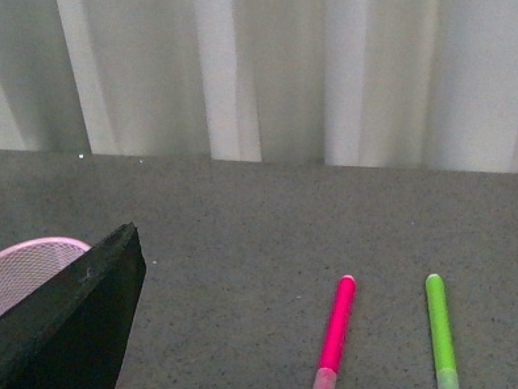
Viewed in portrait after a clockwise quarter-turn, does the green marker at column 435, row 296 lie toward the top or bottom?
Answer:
bottom
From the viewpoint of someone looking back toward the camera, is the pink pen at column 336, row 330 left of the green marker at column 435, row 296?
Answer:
no
